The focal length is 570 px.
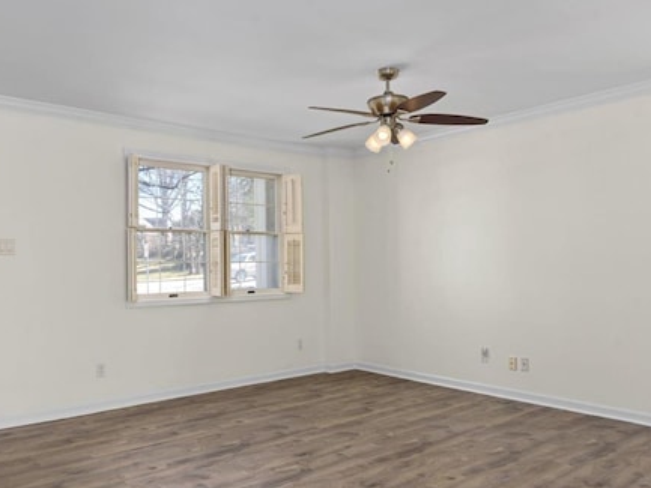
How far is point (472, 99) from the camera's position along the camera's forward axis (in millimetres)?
4795

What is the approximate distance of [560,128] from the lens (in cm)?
502

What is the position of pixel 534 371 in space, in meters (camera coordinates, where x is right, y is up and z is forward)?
(1.85, -1.14, 5.16)

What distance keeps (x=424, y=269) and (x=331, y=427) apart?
7.49 ft

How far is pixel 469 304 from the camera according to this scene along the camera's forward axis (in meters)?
5.67

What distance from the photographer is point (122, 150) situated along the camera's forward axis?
5.09 meters

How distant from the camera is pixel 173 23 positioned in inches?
124

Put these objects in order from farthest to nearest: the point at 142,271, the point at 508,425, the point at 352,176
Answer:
the point at 352,176, the point at 142,271, the point at 508,425

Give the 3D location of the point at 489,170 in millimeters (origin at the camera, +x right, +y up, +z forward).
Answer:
(1544, 695, 5519)

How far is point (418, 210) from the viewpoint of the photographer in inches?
242

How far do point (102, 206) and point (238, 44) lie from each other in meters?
2.25

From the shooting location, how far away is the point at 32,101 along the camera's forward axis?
4.51 m

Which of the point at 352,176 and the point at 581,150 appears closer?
the point at 581,150

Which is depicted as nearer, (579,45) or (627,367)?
(579,45)

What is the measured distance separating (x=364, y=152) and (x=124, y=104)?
9.70ft

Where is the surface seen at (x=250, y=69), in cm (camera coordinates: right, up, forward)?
(-52, 120, 394)

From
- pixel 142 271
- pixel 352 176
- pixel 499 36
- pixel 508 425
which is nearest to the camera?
pixel 499 36

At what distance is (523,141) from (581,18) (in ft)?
6.75

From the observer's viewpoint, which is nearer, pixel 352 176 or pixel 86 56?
pixel 86 56

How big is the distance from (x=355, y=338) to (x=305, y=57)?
3881 mm

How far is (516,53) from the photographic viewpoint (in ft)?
12.4

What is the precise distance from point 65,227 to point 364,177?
11.1 ft

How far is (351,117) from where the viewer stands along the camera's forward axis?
17.4 feet
